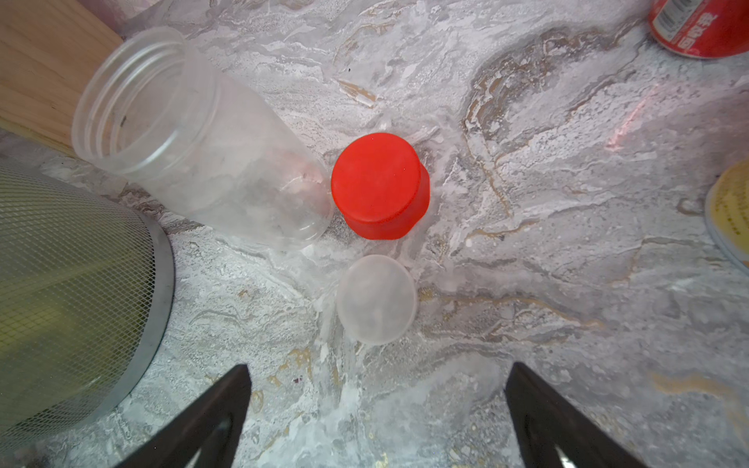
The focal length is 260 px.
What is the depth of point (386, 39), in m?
0.250
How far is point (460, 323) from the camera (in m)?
0.170
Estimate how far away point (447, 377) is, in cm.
16.4
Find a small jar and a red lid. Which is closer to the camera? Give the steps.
Small jar: pixel (170, 125), depth ≈ 9.9 cm
Red lid: pixel (380, 178), depth ≈ 17.9 cm
Depths: 9.9 < 17.9
Closer: small jar
